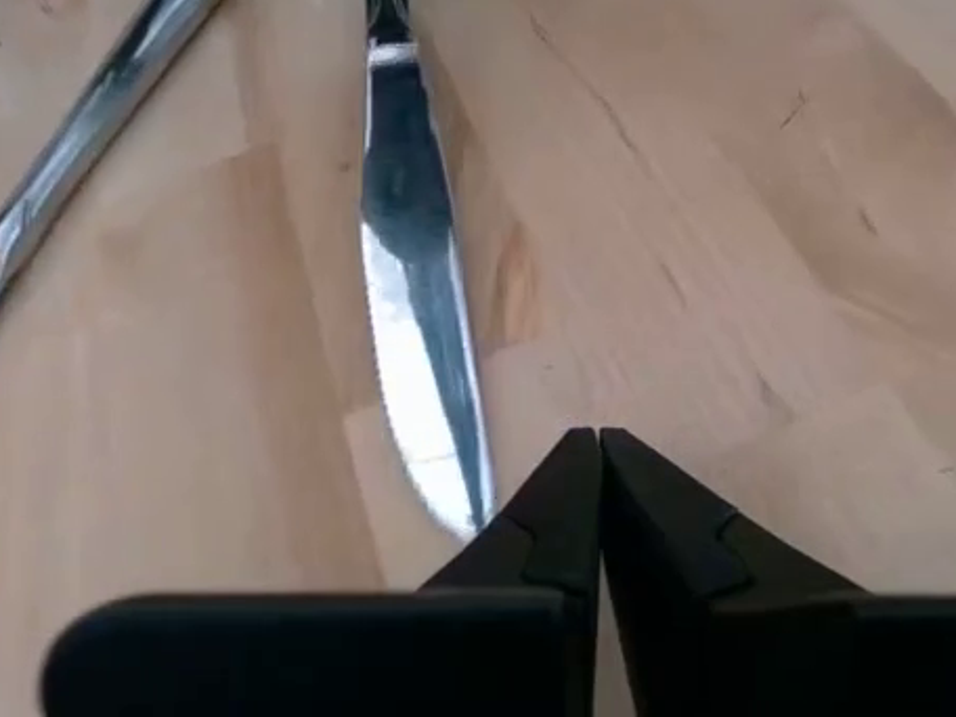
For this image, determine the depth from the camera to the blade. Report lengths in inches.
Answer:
approximately 5.4 inches
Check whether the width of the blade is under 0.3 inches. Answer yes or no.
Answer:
no
